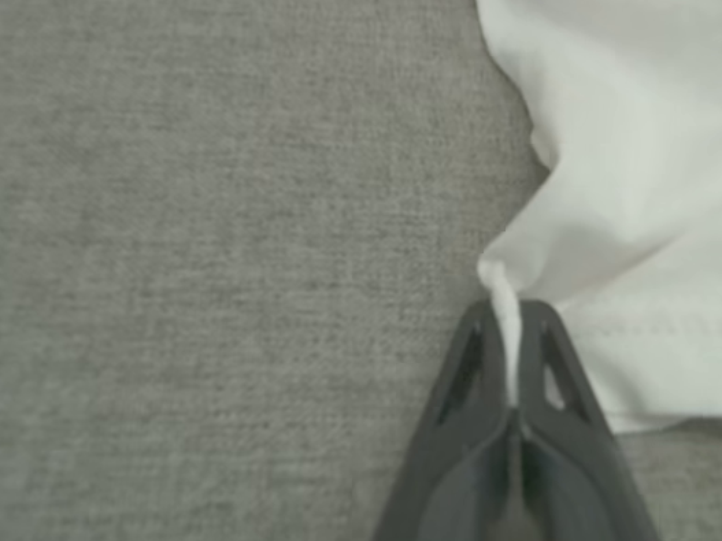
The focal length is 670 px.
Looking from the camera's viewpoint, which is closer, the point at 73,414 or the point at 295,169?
the point at 73,414

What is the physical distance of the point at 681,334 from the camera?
0.089 m

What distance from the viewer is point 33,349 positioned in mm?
102

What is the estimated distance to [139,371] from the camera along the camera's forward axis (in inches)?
3.88

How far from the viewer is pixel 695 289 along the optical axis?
91 mm

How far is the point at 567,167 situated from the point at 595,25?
0.124 feet

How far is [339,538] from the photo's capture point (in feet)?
0.279

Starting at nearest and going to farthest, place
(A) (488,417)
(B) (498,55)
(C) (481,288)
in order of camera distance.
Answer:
(A) (488,417) < (C) (481,288) < (B) (498,55)

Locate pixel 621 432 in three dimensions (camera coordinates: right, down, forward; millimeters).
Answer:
(37, 23, 91)

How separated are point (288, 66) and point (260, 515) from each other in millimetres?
82

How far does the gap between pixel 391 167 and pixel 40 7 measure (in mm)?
78

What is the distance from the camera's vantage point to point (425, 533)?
0.065m

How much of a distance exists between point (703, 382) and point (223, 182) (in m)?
0.081

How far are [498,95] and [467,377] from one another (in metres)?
0.063

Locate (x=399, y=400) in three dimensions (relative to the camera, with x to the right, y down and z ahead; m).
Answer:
(0.006, 0.018, 0.094)

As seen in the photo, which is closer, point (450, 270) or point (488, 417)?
point (488, 417)

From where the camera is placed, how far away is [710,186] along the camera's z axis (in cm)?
9.8

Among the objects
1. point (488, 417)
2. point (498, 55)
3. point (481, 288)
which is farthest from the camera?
point (498, 55)

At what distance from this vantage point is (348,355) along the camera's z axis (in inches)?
3.85

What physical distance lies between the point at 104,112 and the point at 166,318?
0.144 feet

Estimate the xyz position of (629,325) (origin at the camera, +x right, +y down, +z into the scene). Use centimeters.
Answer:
(3.9, 0.8, 9.1)

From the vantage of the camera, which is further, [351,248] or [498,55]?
[498,55]

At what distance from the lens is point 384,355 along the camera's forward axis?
9.8 cm
